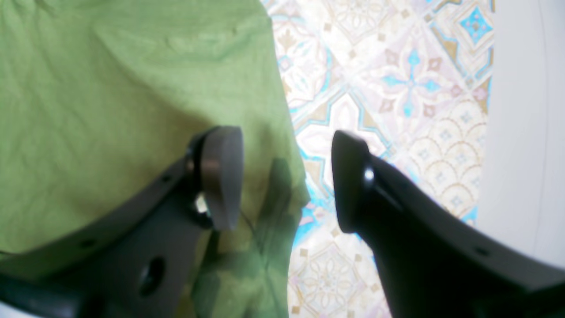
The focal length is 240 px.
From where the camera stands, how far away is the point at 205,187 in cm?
8.6

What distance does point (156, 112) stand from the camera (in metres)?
0.210

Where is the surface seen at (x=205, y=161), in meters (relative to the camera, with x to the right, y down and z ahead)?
(-0.027, 0.001, 0.084)

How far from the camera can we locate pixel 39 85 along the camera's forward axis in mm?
199

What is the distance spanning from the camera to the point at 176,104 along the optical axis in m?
0.211

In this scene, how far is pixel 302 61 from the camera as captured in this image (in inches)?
8.75

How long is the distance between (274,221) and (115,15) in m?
0.226

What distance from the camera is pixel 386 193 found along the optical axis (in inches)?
3.00

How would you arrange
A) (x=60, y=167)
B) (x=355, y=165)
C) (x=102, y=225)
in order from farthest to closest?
1. (x=60, y=167)
2. (x=355, y=165)
3. (x=102, y=225)

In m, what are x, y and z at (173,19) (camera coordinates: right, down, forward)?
(-0.095, -0.122, 0.211)

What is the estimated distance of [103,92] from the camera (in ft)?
0.673

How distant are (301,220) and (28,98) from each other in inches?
10.03

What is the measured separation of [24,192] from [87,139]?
0.066 metres

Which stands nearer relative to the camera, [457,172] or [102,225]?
[102,225]

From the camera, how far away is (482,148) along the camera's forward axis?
24.2 cm

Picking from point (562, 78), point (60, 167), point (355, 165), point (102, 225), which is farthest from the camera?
point (562, 78)

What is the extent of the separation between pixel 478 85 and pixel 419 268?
0.858 feet

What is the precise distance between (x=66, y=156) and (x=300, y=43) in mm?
225

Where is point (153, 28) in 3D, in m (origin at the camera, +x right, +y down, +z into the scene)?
(-0.112, -0.114, 0.209)

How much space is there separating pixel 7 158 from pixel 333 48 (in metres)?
0.296

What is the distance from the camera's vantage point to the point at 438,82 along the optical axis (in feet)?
0.776

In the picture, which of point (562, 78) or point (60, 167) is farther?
point (562, 78)
